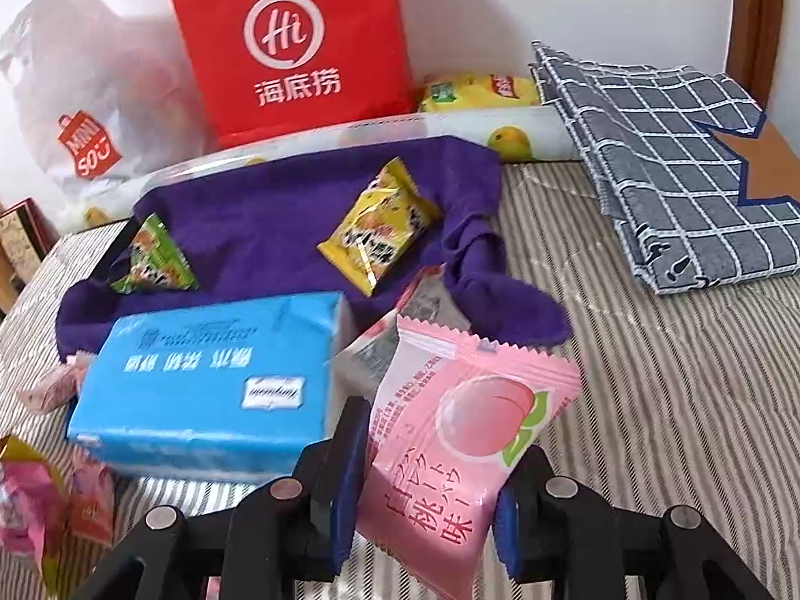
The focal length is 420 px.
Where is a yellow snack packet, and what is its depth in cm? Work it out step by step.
Position in the image: (388, 215)
Edges: (341, 272), (416, 187)
Span in pixels = √((416 − 341)² + (272 − 187)²) = 113 px
Physical span ≈ 7.9 cm
Distance = focal length × physical span / span in pixels = 420 × 7.9 / 113 = 29.4 cm
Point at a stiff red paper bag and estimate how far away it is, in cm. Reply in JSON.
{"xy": [290, 18], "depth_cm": 32.2}
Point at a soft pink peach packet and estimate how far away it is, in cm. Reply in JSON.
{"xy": [460, 406], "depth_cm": 10.0}
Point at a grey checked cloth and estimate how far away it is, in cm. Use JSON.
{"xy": [668, 184], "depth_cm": 28.2}
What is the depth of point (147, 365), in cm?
17.8
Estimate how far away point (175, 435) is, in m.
0.15
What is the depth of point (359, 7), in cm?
31.6
